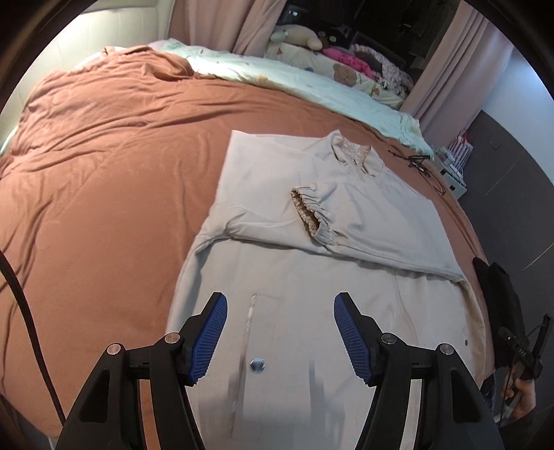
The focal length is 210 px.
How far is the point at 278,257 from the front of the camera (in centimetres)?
27.8

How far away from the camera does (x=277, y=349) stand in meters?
0.202

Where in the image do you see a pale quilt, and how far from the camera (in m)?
(277, 76), 0.711 m

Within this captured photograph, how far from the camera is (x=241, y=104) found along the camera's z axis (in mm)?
534

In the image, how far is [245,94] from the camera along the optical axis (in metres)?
0.598

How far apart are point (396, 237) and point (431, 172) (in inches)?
29.02

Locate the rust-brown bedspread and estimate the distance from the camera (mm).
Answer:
(103, 166), 269 mm

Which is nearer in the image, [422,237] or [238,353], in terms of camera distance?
[238,353]

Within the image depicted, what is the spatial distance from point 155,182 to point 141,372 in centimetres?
30.3

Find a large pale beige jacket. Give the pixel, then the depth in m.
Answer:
(277, 215), 0.314 m

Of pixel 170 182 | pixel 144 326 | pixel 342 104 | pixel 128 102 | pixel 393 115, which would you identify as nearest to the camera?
pixel 144 326

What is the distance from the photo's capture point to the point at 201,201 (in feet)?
0.977

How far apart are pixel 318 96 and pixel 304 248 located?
0.744 meters

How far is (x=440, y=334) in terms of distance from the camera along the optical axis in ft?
0.897

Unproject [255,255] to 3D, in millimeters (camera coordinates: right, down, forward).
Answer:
(-30, 21, 269)

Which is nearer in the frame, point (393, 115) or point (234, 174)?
point (234, 174)

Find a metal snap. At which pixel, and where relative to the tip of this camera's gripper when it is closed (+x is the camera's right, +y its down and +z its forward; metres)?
(257,365), offset (-0.022, 0.090, 0.055)

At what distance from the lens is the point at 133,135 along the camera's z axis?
334mm

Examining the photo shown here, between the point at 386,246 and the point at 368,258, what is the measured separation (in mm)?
58

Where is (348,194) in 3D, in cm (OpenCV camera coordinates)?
(13.9, -9.2, 40.7)

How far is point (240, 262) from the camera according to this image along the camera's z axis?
10.11 inches
